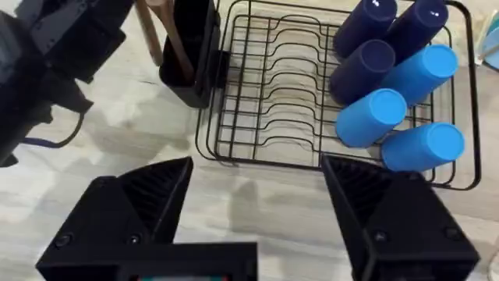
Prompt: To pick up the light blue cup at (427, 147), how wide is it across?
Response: About 62 millimeters.

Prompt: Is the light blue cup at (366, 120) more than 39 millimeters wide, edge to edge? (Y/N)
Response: Y.

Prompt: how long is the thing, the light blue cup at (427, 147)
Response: About 117 millimeters.

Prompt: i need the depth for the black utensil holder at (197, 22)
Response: About 470 millimeters.

